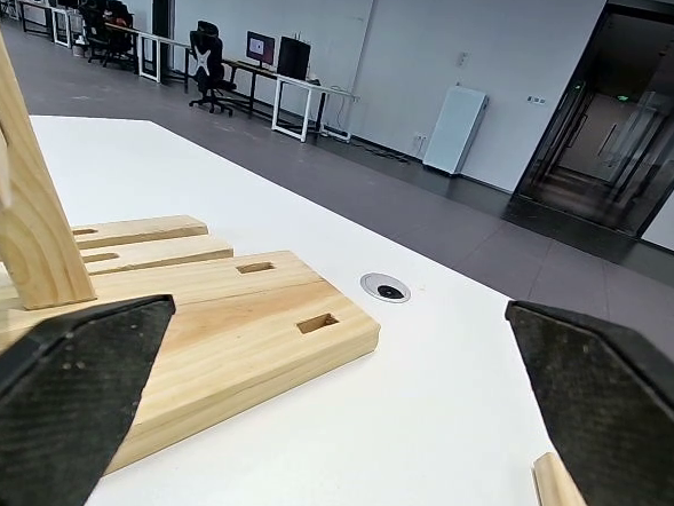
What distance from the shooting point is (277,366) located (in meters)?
0.21

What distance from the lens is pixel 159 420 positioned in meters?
0.16

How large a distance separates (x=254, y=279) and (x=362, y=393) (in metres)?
0.12

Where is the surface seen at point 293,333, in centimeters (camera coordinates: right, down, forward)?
(-3.0, 5.6, 23.5)

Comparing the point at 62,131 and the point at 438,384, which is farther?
the point at 62,131

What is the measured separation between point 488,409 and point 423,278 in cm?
19.3

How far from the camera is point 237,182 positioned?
569 mm

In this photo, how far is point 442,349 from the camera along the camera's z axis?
300 mm

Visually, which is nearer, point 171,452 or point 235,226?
point 171,452

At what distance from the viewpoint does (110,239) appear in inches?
12.00

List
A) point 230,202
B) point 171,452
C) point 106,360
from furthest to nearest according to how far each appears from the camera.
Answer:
point 230,202 > point 171,452 > point 106,360

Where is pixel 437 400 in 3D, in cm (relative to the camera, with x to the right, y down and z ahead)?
(7.3, 10.7, 24.3)

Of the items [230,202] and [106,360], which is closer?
[106,360]

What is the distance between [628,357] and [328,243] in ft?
1.30

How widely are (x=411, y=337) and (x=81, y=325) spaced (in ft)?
0.90

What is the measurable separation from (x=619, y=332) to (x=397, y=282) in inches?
13.21

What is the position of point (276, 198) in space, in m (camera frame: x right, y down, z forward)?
(-0.094, -0.083, 0.548)

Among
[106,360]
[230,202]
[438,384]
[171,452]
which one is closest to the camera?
[106,360]

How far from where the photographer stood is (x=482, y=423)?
0.23 metres

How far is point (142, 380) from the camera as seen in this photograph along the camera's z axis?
7.9 cm

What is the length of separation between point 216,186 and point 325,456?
1.444ft

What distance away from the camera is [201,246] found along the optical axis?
12.82 inches

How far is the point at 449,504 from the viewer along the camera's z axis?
177mm
